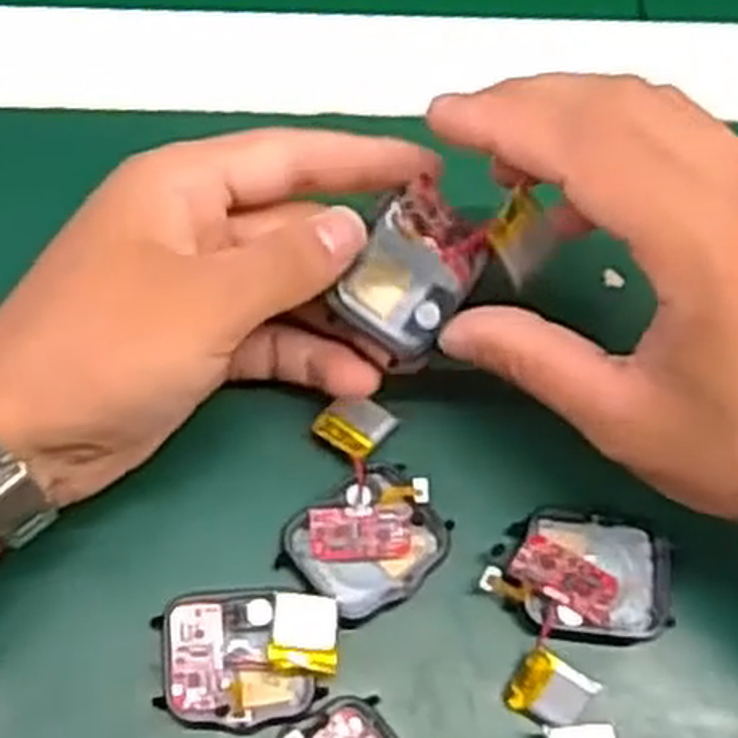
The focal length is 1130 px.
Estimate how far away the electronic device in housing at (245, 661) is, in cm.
32.5
